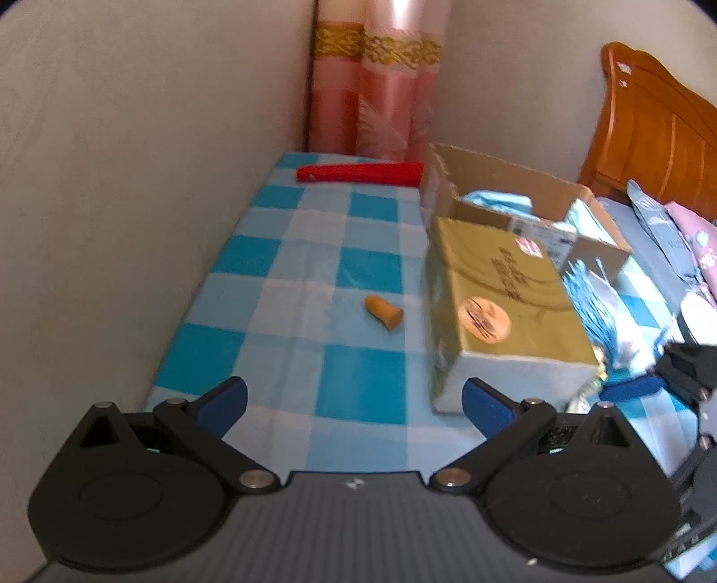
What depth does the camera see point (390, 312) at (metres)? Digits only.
0.240
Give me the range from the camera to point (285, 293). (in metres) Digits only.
0.259
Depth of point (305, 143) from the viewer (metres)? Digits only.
0.608
